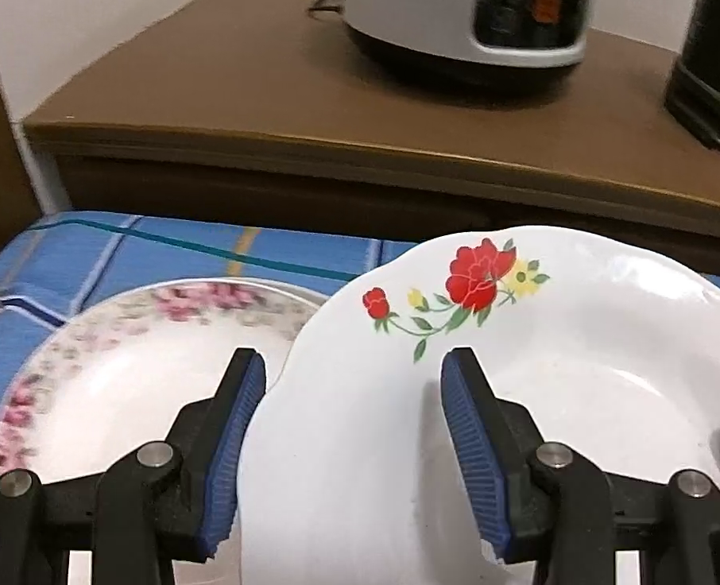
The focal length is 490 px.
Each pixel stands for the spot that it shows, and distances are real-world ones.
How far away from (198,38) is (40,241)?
0.850ft

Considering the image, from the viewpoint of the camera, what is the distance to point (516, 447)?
8.4 centimetres

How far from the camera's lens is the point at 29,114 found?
12.09 inches

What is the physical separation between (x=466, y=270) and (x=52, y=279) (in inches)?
9.41

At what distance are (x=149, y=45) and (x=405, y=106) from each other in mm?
272

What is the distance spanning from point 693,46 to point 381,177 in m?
0.316

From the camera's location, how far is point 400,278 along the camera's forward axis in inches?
5.55

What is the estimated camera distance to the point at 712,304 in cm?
13.8

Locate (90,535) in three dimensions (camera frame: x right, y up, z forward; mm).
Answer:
(-46, -43, 68)

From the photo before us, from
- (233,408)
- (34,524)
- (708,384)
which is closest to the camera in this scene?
(34,524)

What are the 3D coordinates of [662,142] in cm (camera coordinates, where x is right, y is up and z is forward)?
(24.5, 11.3, 32.7)

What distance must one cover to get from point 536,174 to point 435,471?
21.9 cm

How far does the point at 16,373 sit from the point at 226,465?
0.644 feet

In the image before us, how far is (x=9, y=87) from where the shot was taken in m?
0.274

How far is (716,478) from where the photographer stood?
4.53 inches

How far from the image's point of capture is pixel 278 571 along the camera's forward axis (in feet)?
0.267

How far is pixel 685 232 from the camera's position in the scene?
30.0cm

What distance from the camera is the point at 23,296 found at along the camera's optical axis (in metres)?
0.240

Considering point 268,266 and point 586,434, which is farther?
point 268,266

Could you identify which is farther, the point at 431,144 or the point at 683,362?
the point at 431,144

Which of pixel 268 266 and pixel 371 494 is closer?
pixel 371 494

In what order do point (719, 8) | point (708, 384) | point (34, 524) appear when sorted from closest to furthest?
1. point (34, 524)
2. point (708, 384)
3. point (719, 8)

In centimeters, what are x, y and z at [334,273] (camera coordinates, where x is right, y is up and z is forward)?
(-1.4, 1.0, 27.4)
